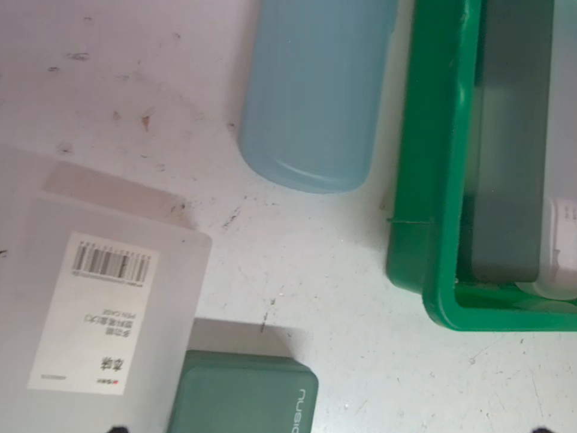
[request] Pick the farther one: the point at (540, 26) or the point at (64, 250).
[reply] point at (540, 26)
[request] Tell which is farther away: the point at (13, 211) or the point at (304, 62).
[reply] point at (304, 62)
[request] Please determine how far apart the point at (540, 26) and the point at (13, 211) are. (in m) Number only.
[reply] 0.325
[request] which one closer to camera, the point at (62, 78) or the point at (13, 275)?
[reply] point at (13, 275)
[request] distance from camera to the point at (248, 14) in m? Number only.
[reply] 0.215
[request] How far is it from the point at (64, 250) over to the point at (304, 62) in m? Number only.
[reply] 0.136
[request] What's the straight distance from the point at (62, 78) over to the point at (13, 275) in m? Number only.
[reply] 0.080
